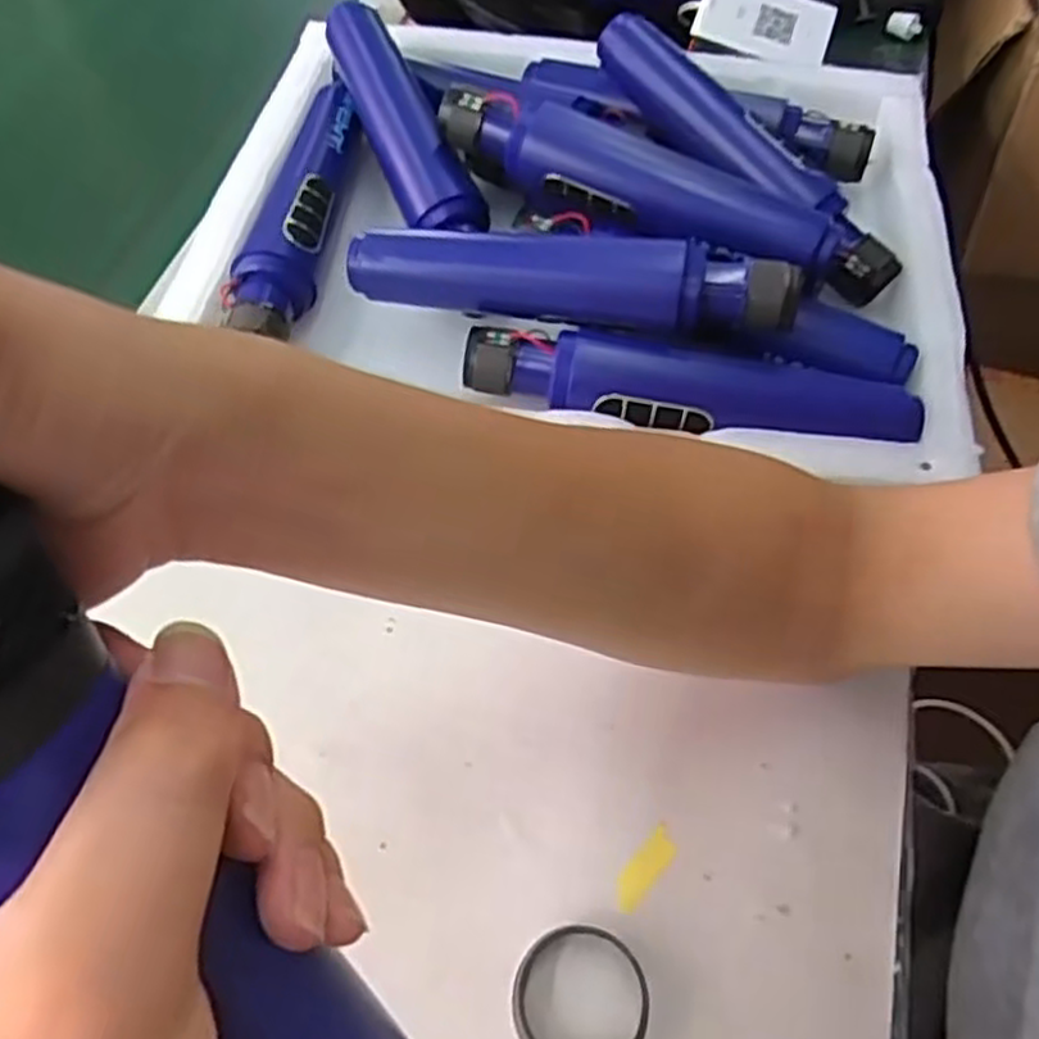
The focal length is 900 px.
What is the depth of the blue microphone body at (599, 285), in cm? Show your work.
Opposite edges: (345, 266), (801, 296)
Actual size ~ 19.5 cm
Size in the image = sqrt((801 - 345)**2 + (296 - 266)**2) = 457 px
Distance = focal length * actual size / size in the image = 900 * 19.5 / 457 = 38.4 cm
